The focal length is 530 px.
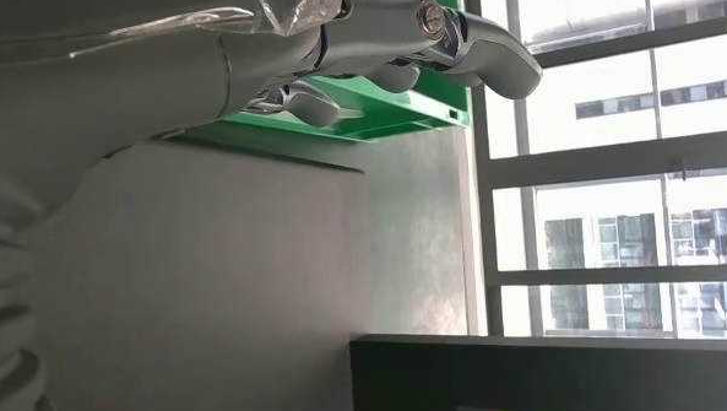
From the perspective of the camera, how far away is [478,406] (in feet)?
1.160

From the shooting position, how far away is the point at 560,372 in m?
0.327

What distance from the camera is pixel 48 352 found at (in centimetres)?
20.4

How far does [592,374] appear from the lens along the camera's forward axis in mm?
317
